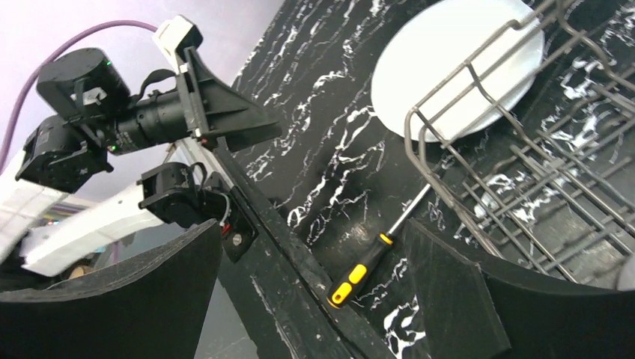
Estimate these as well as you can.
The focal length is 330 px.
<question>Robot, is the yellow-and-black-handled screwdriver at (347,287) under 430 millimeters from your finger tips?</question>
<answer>Yes.</answer>
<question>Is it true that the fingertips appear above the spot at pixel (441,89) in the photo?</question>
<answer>No.</answer>
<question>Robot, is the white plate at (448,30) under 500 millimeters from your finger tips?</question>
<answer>Yes.</answer>
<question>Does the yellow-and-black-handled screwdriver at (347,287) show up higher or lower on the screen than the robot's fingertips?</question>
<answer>Lower.</answer>
